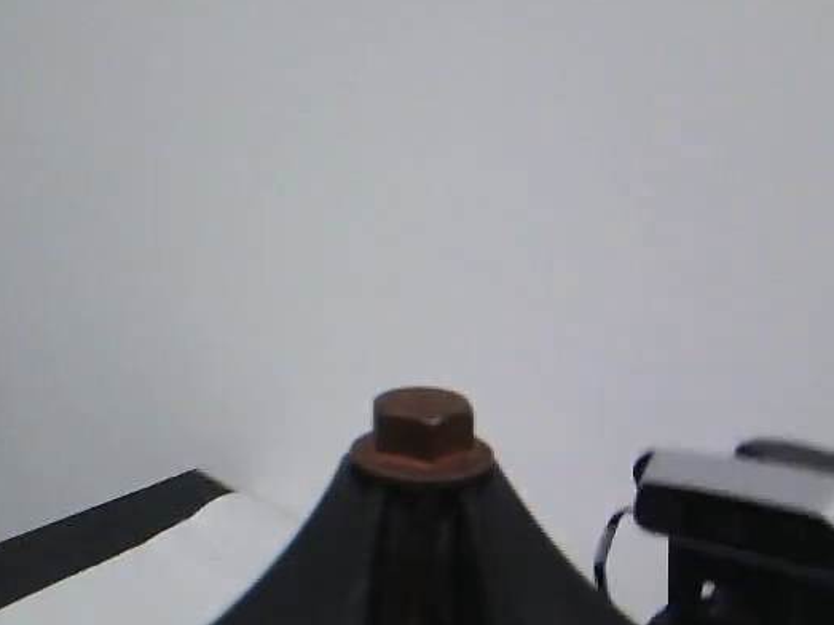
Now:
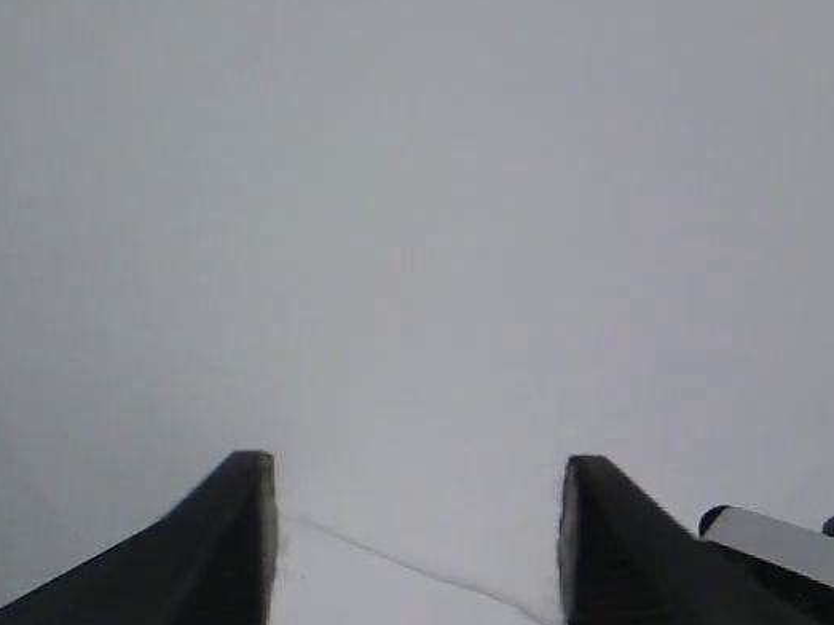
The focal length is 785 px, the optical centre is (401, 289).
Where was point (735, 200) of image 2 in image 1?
[749, 236]
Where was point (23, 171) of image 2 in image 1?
[53, 125]
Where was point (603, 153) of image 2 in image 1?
[626, 176]
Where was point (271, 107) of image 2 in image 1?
[308, 92]
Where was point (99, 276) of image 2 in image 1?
[114, 238]
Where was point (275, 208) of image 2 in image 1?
[297, 191]
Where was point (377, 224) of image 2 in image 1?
[395, 218]
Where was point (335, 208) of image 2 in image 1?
[357, 198]
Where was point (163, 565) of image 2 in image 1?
on the gripper
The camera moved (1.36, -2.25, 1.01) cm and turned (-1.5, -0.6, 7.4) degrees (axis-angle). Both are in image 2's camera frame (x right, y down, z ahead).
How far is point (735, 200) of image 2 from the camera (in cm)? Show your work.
Same point in image 1: (749, 236)
Lens distortion: small
With the camera's turn undone = (749, 236) rotated by (1.5, 0.6, -7.4) degrees = (749, 170)
Disparity in y = 170 - 200 = -30 px
Pixels from centre = 170 - 289 = -119 px
Depth = (focal length * move down - pixels from centre * move ahead) / disparity = (785 * (-2.25) - (-119) * 1.01) / (-30) = (-1766.25 - (-120.19)) / (-30) = -1646.06 / (-30) = 54.9 cm
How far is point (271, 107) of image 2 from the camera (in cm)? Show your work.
Same point in image 1: (308, 92)
Lens distortion: small
With the camera's turn undone = (308, 92) rotated by (1.5, 0.6, -7.4) degrees = (290, 84)
Disparity in y = 84 - 107 = -23 px
Pixels from centre = 84 - 289 = -205 px
Depth = (focal length * move down - pixels from centre * move ahead) / disparity = (785 * (-2.25) - (-205) * 1.01) / (-23) = (-1766.25 - (-207.05)) / (-23) = -1559.2 / (-23) = 67.8 cm
